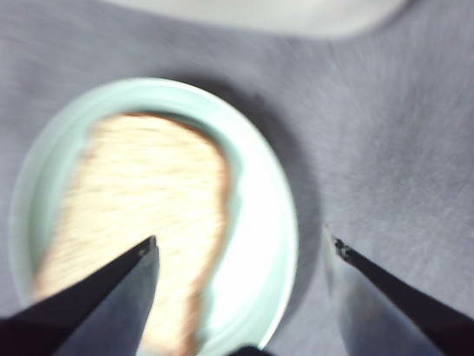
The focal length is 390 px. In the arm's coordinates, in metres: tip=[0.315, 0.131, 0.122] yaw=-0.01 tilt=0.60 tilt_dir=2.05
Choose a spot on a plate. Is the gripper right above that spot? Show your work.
Plate: at (266, 206)
Going straight down, the gripper lands at: (293, 240)
Error right in the image ≈ -0.018 m
Error up in the image ≈ 0.020 m
Image right, in the arm's axes = (cos(yaw), sin(yaw)) = (cos(-0.01), sin(-0.01)) = (1.000, -0.010)
Image up, in the arm's axes = (-sin(yaw), cos(yaw)) = (0.010, 1.000)
Move = error right × image right + error up × image up = -0.018 × (1.000, -0.010) + 0.020 × (0.010, 1.000) = (-0.018, 0.020) m
Goal = tip + move = (0.315, 0.131) + (-0.018, 0.020) = (0.297, 0.151) m
Distance to move = √((-0.018)² + 0.020²) = 0.027 m
Lined up (within 0.02 m)? 0.027 ≥ 0.02, so no
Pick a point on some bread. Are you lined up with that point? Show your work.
Bread: at (145, 216)
Going straight down, the gripper lands at: (293, 240)
Error right in the image ≈ -0.095 m
Error up in the image ≈ 0.014 m
Image right, in the arm's axes = (cos(yaw), sin(yaw)) = (cos(-0.01), sin(-0.01)) = (1.000, -0.010)
Image up, in the arm's axes = (-sin(yaw), cos(yaw)) = (0.010, 1.000)
Move = error right × image right + error up × image up = -0.095 × (1.000, -0.010) + 0.014 × (0.010, 1.000) = (-0.095, 0.015) m
Goal = tip + move = (0.315, 0.131) + (-0.095, 0.015) = (0.220, 0.146) m
Distance to move = √((-0.095)² + 0.015²) = 0.096 m
Lined up (within 0.02 m)? 0.096 ≥ 0.02, so no
